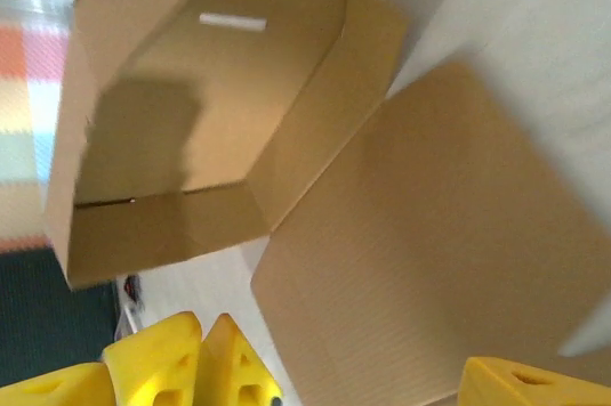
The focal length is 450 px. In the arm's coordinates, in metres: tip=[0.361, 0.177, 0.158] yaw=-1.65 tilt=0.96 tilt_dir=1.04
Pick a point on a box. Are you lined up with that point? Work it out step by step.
Box: pixel (432, 244)
Spot straight below the gripper: (572, 276)
Offset right in the image: about -0.067 m
Offset up in the image: about 0.006 m
Image right, in the arm's axes = (cos(yaw), sin(yaw)) = (cos(-1.65), sin(-1.65)) = (-0.079, -0.997)
Image up, in the arm's axes = (-sin(yaw), cos(yaw)) = (0.997, -0.079)
Move = offset right * image right + offset up * image up = -0.067 * (-0.079, -0.997) + 0.006 * (0.997, -0.079) = (0.011, 0.066) m
New position = tip + move = (0.361, 0.177) + (0.011, 0.066) = (0.372, 0.243) m
Distance to move = sqrt(0.011^2 + 0.066^2) = 0.067 m
Lined up (within 0.02 m)? 0.067 >= 0.02, so no
